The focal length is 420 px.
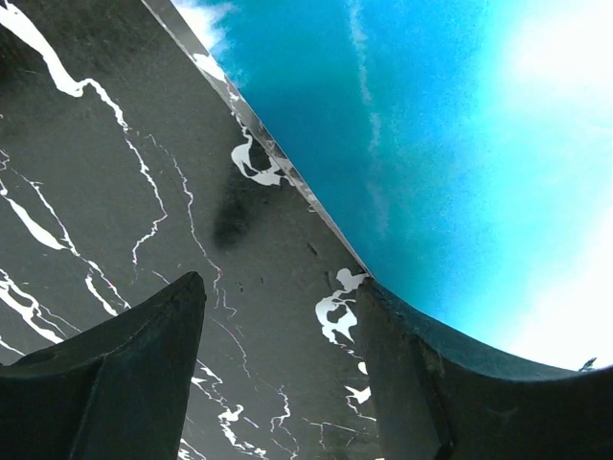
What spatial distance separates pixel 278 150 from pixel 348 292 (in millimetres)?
61

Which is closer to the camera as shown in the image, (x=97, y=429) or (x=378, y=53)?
(x=97, y=429)

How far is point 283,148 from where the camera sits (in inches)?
4.82

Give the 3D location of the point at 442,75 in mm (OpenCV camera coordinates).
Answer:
(33, -38, 103)

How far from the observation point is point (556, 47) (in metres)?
0.095

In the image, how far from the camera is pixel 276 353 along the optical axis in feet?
0.604

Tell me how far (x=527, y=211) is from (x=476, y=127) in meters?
0.031

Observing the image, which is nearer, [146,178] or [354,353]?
[146,178]

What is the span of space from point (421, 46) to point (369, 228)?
0.184 feet

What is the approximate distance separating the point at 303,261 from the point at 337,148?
0.046 metres

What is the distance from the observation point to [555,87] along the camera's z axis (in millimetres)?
100

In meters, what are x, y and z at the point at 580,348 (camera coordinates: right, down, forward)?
(0.098, 0.042, 0.151)

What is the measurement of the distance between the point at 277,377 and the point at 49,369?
0.472ft

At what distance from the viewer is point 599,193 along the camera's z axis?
0.375 ft

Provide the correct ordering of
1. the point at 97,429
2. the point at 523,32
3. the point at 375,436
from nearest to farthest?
the point at 97,429, the point at 523,32, the point at 375,436

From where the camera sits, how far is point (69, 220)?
0.155 metres

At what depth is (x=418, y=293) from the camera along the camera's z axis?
0.147 m

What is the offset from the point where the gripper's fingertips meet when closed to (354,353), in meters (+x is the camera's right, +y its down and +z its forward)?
(0.030, 0.033, 0.026)

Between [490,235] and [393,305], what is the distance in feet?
0.131

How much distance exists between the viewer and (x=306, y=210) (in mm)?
135

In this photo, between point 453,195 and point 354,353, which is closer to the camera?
point 453,195

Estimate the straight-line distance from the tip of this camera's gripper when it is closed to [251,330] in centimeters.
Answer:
4.0

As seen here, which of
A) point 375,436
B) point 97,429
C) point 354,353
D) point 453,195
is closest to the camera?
point 97,429

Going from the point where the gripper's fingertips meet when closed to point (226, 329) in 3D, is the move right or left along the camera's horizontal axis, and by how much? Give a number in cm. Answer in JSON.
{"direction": "left", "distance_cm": 2.5}

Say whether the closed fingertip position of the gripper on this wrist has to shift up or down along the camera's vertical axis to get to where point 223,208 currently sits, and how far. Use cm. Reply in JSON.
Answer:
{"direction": "up", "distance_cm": 2.6}

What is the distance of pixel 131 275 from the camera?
16.8cm

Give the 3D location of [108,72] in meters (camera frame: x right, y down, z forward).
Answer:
(-0.057, -0.045, 0.116)
